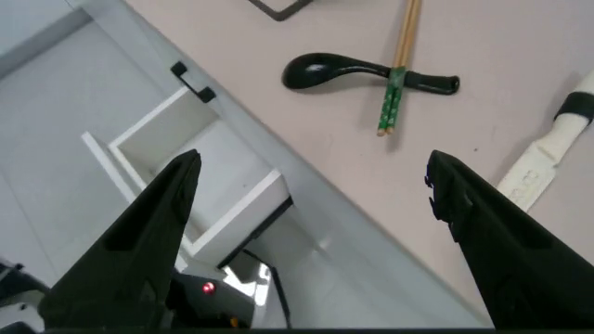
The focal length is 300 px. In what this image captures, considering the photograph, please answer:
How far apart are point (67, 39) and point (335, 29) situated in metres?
1.762

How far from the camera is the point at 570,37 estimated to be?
0.292 m

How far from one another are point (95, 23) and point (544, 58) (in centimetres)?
188.6

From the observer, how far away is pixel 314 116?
0.951ft

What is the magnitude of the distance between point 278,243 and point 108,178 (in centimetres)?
71.9

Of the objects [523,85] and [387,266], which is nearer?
[523,85]

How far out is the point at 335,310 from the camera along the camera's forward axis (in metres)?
0.908

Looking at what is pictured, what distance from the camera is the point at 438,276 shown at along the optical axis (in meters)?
0.226

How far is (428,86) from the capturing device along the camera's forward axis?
281 mm

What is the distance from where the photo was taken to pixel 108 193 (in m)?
1.138

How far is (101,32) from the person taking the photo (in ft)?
4.911

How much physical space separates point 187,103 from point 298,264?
59.8cm

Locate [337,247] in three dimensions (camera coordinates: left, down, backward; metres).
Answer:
(-0.087, 0.165, -0.622)

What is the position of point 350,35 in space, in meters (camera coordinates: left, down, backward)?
(-0.060, -0.144, -0.327)

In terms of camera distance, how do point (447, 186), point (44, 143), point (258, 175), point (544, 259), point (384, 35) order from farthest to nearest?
point (44, 143), point (258, 175), point (384, 35), point (447, 186), point (544, 259)

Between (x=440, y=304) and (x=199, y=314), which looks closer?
(x=440, y=304)

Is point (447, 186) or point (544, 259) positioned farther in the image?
point (447, 186)

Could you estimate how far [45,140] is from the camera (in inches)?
50.49

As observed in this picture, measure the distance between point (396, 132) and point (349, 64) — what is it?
0.076 meters

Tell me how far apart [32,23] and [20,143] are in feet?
1.958

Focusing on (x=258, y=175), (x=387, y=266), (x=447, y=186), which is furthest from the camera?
(x=258, y=175)

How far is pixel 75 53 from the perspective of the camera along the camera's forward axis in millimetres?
1470

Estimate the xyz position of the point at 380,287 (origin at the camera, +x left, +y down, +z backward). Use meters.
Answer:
(-0.156, 0.218, -0.545)
